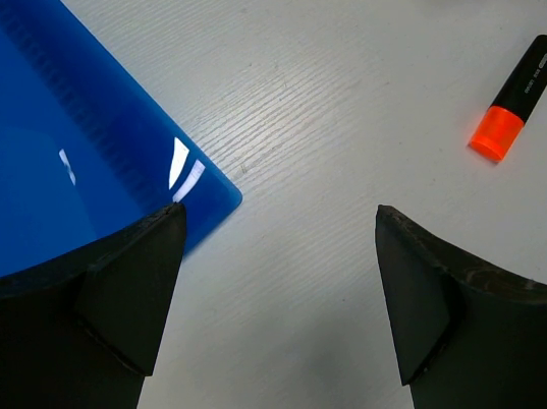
Q1. Quick question, how long is the orange cap?
A1. roughly 3.6 centimetres

Q2. How far away does the glossy blue plastic folder sit from the point where this was shot?
A2. roughly 26.4 centimetres

Q3. Please work out how wide the orange cap is.
A3. roughly 2.6 centimetres

Q4. Depth estimate for the orange cap, please.
A4. roughly 28.1 centimetres

